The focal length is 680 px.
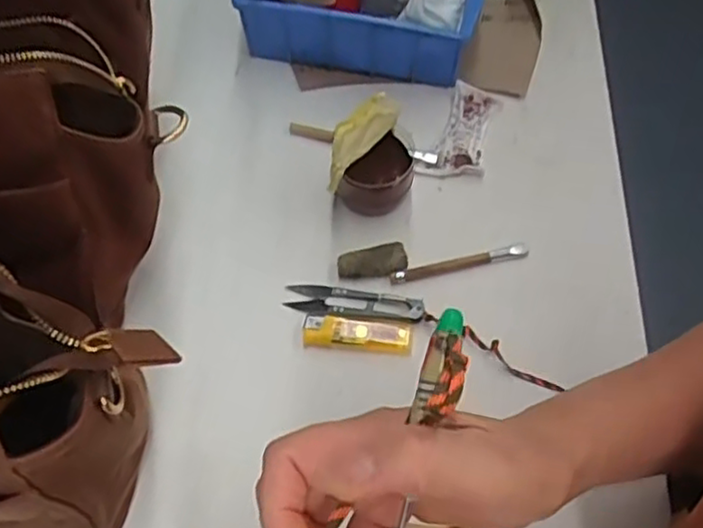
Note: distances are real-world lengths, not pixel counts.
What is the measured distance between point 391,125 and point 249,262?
15.3 centimetres

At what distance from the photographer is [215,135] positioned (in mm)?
600

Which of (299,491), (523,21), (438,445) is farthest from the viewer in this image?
(523,21)

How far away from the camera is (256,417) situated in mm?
484

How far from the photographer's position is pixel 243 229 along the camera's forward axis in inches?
22.38

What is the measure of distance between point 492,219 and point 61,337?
0.36 m

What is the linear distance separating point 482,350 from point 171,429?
0.750ft

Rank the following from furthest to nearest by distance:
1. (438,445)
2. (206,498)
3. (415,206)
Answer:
(415,206)
(206,498)
(438,445)

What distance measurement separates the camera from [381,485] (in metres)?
0.21

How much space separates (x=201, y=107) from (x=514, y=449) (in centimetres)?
45.4

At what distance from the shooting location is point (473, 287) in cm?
51.5

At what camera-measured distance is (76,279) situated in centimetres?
45.7

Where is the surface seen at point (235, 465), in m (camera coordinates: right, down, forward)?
(-0.081, 0.143, 0.479)

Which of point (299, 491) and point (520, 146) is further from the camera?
point (520, 146)

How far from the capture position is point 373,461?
0.702 ft

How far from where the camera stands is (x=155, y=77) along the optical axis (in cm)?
58.4

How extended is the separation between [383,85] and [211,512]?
375mm

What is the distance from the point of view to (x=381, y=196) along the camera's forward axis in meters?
0.53

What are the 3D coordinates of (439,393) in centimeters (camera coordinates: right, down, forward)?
(2.9, 4.3, 22.0)

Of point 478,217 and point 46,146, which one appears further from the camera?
point 478,217

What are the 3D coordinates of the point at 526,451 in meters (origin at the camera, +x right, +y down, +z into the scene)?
(0.063, 0.067, 0.234)

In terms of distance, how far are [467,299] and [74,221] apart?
26.9 centimetres

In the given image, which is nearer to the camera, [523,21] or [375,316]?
[375,316]
